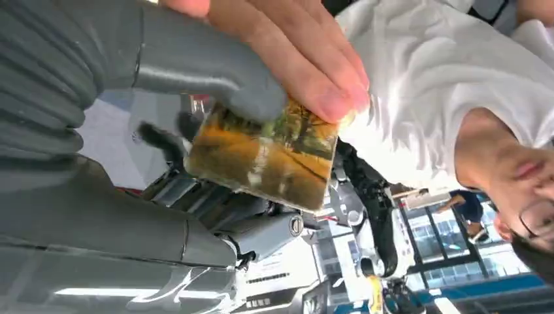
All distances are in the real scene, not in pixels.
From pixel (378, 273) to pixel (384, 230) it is 27 centimetres.
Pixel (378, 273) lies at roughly 147 centimetres from the camera.
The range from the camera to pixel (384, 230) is 164 centimetres.
